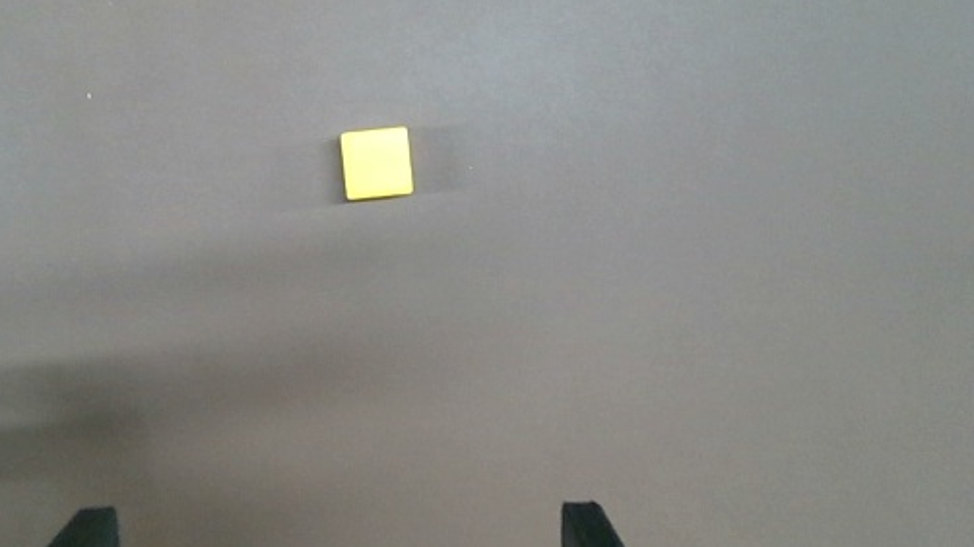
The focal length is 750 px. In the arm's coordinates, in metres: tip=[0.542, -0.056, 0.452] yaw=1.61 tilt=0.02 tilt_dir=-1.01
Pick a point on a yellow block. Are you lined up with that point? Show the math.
Yellow block: pixel (375, 154)
Spot straight below the gripper: (381, 246)
Offset right in the image ~ -0.003 m
Offset up in the image ~ 0.076 m
Image right, in the arm's axes = (cos(yaw), sin(yaw)) = (cos(1.61), sin(1.61)) = (-0.039, 0.999)
Image up, in the arm's axes = (-sin(yaw), cos(yaw)) = (-0.999, -0.039)
Move = offset right * image right + offset up * image up = -0.003 * (-0.039, 0.999) + 0.076 * (-0.999, -0.039) = (-0.076, -0.006) m
Goal = tip + move = (0.542, -0.056) + (-0.076, -0.006) = (0.466, -0.062) m
Length of the move = sqrt((-0.076)**2 + (-0.006)**2) = 0.076 m
Lined up (within 0.02 m)? 0.076 >= 0.02, so no
